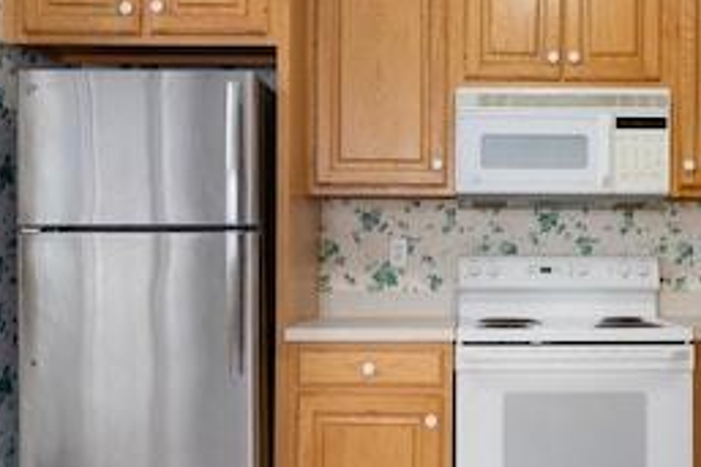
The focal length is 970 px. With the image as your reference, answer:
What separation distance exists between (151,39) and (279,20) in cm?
41

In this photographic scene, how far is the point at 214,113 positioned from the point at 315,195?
0.63 m

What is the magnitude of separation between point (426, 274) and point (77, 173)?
1.29 m

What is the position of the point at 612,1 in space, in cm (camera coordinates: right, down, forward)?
(89, -78, 321)

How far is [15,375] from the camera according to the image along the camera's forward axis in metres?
3.25

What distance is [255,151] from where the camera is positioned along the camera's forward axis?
9.52 feet

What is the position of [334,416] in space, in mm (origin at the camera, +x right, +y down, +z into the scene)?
(-44, 569, 3018)

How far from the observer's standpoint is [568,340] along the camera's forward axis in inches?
114

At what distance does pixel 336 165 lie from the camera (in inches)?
131

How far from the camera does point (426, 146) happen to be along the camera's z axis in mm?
3291

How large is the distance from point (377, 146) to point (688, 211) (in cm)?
118

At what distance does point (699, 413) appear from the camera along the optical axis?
2909mm

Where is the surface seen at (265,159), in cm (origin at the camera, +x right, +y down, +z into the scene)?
(-25, -23, 308)

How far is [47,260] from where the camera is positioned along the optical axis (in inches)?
115

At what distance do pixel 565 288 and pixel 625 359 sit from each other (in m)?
0.62

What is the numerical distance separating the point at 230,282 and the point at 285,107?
0.61m

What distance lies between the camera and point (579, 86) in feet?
10.6

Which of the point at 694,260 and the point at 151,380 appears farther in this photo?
the point at 694,260

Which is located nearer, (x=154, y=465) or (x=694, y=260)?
(x=154, y=465)

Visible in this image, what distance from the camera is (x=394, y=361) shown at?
2998mm
